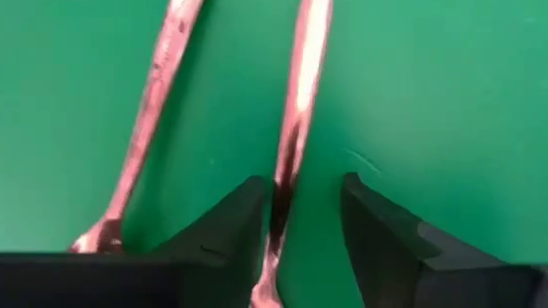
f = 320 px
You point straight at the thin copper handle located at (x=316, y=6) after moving 2 mm to the right and 58 mm up.
